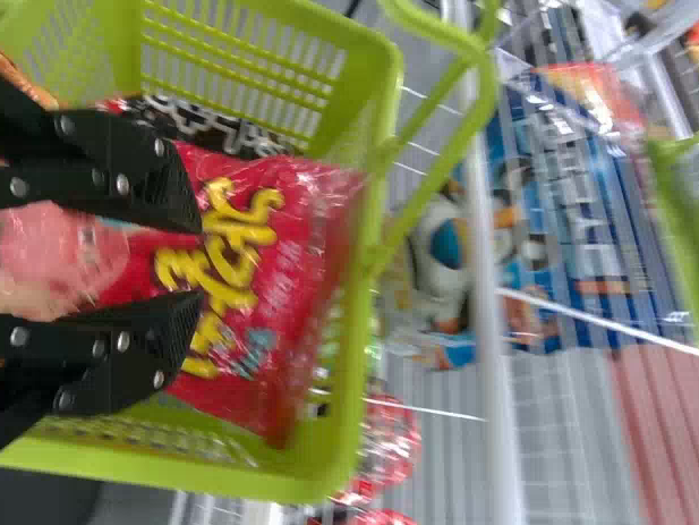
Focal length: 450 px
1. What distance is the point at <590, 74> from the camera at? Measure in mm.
about 424 mm
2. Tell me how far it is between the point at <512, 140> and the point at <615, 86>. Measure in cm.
about 11.9 cm
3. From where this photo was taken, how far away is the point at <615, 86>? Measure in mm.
about 427 mm
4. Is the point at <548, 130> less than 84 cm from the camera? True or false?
true
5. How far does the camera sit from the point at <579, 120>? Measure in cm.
about 38.9 cm
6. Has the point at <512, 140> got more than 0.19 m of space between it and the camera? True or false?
true
